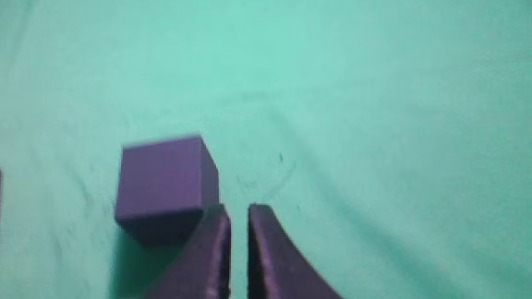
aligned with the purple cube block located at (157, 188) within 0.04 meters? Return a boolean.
False
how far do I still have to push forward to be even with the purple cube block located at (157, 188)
14 centimeters.
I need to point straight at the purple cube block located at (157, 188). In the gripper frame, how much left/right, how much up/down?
Left 5 centimeters, then down 10 centimeters.
